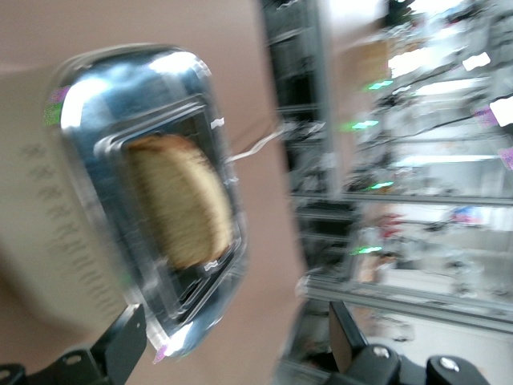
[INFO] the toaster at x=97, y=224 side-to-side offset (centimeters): left by 8.7
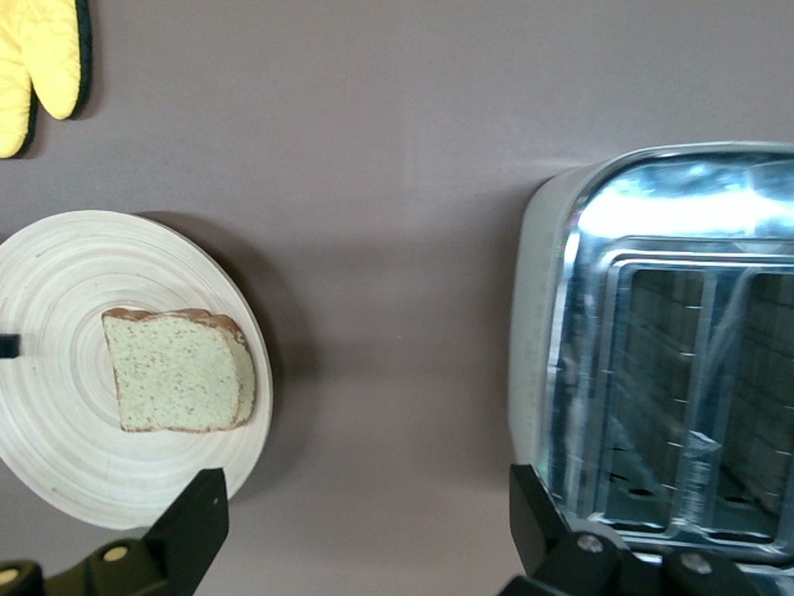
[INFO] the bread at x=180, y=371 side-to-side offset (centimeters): left by 17.8
